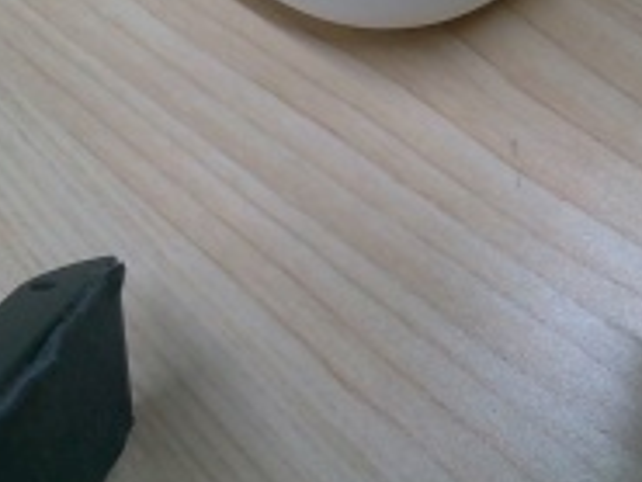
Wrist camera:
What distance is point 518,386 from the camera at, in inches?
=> 4.2
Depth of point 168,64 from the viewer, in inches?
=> 5.4
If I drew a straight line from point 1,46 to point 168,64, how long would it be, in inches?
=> 1.2
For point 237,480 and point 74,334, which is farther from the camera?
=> point 237,480
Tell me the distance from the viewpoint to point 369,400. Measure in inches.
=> 4.2
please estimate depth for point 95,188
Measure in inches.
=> 4.9
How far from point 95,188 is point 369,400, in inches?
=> 2.2
